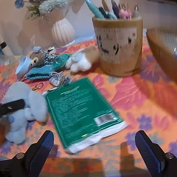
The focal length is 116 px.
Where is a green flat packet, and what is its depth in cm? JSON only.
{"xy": [81, 110], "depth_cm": 18.2}
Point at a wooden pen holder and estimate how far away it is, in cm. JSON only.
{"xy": [118, 43], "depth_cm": 17.9}
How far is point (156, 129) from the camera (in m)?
0.150
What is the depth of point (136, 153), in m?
0.136
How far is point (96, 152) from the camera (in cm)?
15.0
